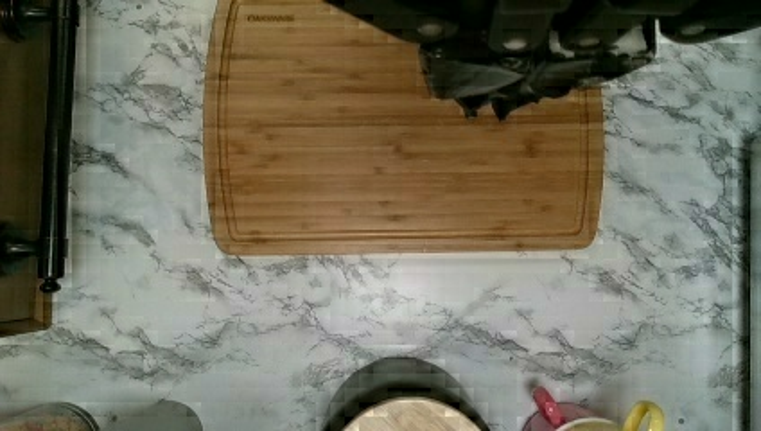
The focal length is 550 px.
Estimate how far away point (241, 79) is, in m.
0.590
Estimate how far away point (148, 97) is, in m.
0.606
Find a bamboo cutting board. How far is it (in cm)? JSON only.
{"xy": [404, 169], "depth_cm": 58.2}
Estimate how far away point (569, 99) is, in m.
0.593
